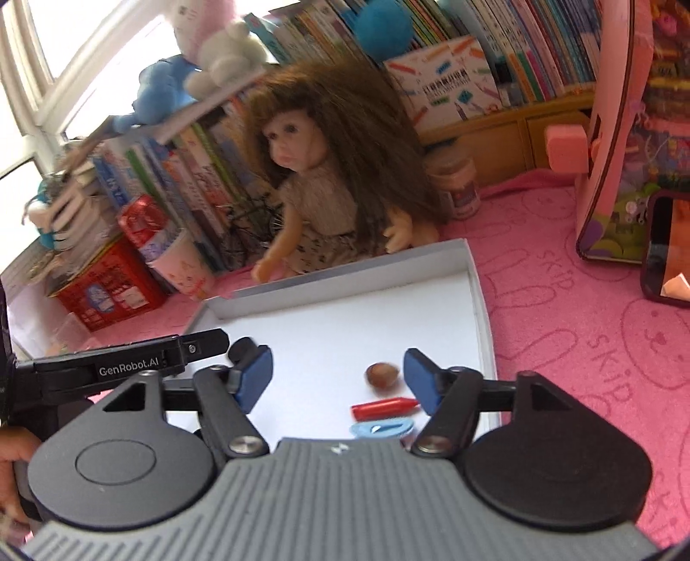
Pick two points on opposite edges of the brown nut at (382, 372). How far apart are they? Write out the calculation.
True span ≈ 1.8 cm
Endpoints: (382, 362), (382, 389)
Apparent span = 389 - 362 = 27 px
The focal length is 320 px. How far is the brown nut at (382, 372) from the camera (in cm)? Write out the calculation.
Distance = focal length · true span / apparent span = 320 · 1.8 / 27 = 21.3 cm
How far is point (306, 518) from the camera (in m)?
0.038
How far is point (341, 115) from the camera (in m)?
0.254
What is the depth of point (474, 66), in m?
0.289
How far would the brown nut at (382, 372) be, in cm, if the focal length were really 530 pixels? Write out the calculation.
Distance = focal length · true span / apparent span = 530 · 1.8 / 27 = 35.3 cm
